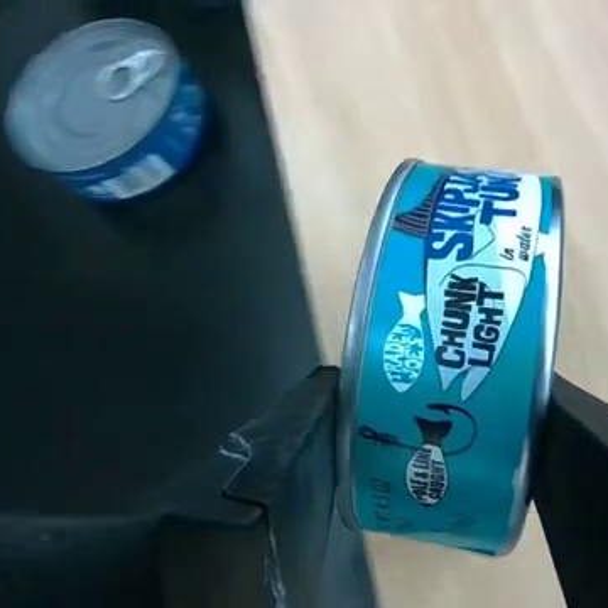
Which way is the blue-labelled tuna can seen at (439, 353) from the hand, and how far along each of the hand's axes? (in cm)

0.2 cm to the left, 1.8 cm up, 1.8 cm back

